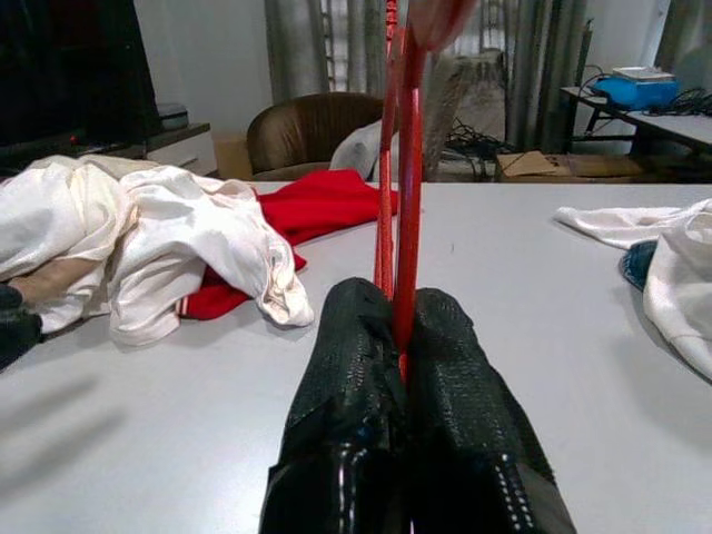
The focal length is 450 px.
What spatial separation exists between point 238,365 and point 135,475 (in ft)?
0.34

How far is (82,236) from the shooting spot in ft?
1.27

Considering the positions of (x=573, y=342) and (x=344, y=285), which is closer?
(x=344, y=285)

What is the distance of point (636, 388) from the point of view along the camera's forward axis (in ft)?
1.00

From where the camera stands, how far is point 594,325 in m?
0.37

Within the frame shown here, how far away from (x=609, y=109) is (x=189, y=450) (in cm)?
158.0

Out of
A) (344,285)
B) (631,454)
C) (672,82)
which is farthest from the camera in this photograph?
(672,82)

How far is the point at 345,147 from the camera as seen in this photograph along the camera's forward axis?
1.38m

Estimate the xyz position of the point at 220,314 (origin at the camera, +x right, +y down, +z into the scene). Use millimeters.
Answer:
(-122, 44, 403)

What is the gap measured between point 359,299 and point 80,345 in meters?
0.38

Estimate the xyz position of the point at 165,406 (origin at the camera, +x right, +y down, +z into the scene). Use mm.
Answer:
(-132, 97, 308)

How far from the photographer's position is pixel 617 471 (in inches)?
9.81

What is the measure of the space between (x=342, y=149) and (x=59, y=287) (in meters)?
1.10

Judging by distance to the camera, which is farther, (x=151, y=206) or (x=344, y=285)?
(x=151, y=206)

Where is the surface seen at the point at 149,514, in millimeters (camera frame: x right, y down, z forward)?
(-110, 132, 238)

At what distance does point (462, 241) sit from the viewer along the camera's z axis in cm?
53.4

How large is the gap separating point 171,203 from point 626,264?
17.63 inches

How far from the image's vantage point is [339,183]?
2.165ft

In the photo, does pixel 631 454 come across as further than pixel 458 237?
No

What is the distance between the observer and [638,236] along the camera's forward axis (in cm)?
50.3

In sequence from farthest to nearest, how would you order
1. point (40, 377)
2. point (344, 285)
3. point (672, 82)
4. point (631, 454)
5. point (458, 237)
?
point (672, 82)
point (458, 237)
point (40, 377)
point (631, 454)
point (344, 285)

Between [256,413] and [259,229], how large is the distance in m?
0.18

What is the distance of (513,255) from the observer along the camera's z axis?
0.49 m
